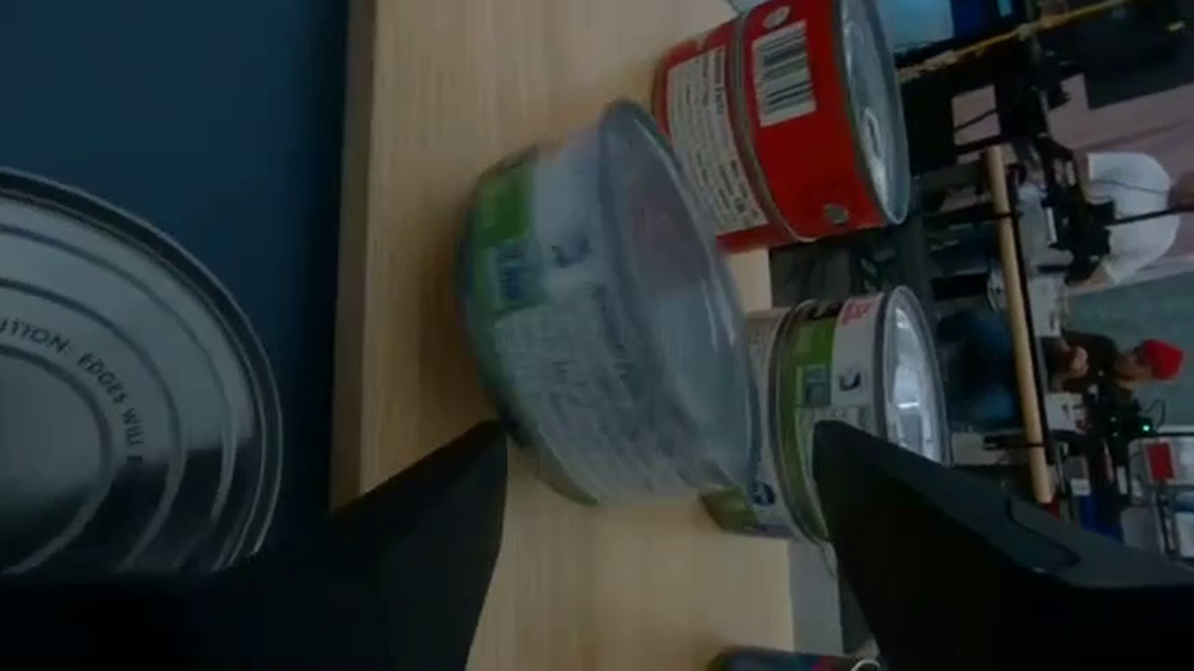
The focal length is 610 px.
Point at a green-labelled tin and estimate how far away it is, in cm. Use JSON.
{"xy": [597, 306], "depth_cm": 10.8}
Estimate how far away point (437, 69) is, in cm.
13.9
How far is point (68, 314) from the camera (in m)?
0.094
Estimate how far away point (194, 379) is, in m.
0.106
